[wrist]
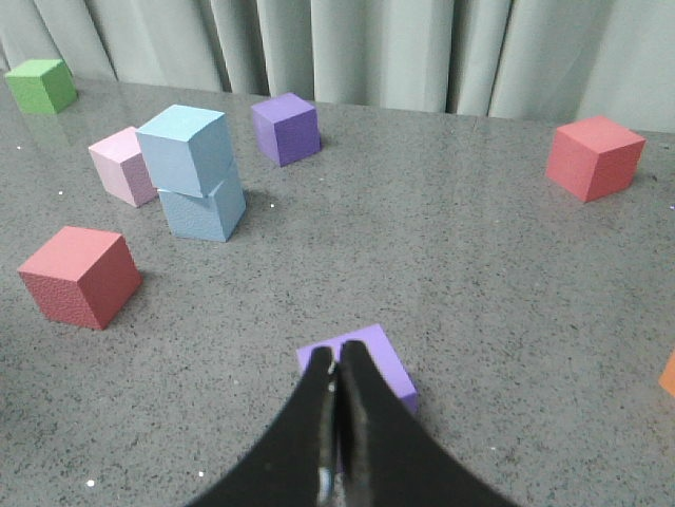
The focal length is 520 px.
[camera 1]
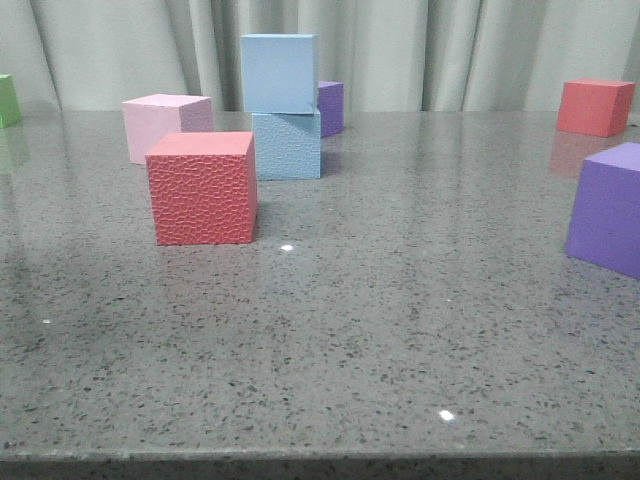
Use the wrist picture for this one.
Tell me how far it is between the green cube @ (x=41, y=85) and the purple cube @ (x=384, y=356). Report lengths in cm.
about 69.7 cm

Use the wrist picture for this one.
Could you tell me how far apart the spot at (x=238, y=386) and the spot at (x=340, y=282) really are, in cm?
about 13.5 cm

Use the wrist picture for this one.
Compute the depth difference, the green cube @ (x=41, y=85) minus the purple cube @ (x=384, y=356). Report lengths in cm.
about 42.7 cm

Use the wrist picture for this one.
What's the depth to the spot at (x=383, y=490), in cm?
about 6.3 cm

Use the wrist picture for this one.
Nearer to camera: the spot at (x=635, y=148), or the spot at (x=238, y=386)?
the spot at (x=238, y=386)

